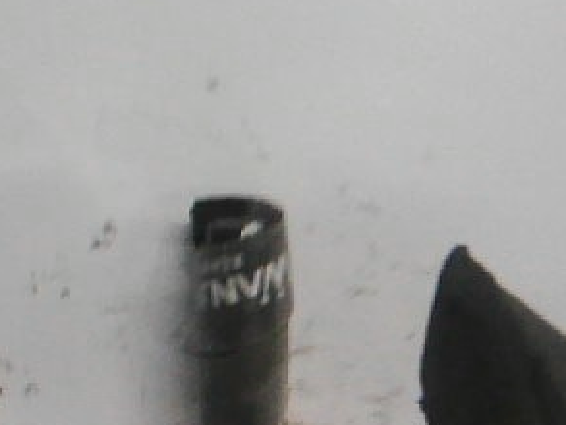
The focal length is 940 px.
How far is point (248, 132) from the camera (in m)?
0.206
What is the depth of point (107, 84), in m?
0.207
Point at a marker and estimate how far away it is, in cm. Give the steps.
Pixel: (242, 294)
Opposite edges: (201, 411), (284, 409)
Size in pixels = √((284 − 201)² + (411 − 409)²) = 83 px
Physical size ≈ 1.7 cm
Distance from the camera = focal length × physical size ÷ size in pixels = 940 × 1.7 ÷ 83 = 19.3 cm
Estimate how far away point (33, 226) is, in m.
0.214
